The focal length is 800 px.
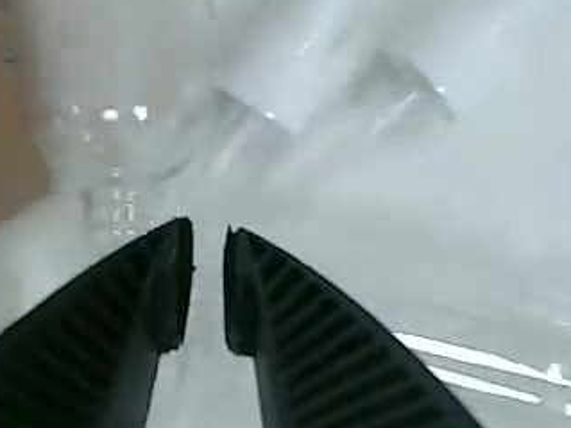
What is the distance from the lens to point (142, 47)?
201mm

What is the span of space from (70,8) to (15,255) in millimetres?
65

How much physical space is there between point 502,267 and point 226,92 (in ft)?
0.268

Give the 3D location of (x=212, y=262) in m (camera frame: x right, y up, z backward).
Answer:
(-0.019, -0.012, -0.206)

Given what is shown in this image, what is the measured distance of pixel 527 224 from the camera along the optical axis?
0.204 meters

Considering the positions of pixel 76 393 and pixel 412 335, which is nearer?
pixel 76 393

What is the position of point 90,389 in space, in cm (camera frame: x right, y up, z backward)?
(-2.3, -2.1, -9.8)

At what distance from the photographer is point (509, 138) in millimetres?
202

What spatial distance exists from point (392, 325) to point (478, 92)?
62mm

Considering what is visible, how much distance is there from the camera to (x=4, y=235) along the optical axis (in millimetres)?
206

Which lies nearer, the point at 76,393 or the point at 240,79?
the point at 76,393

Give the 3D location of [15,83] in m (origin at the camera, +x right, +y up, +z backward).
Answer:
(-0.065, 0.031, -0.191)

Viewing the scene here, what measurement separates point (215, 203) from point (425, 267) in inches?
2.17

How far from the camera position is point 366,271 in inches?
8.09

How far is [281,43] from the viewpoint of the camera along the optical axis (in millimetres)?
200

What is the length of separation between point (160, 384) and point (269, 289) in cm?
10.0

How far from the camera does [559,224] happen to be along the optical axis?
204 millimetres

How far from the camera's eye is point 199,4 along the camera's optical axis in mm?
200

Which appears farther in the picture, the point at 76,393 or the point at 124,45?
the point at 124,45

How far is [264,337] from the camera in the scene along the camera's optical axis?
4.50 inches
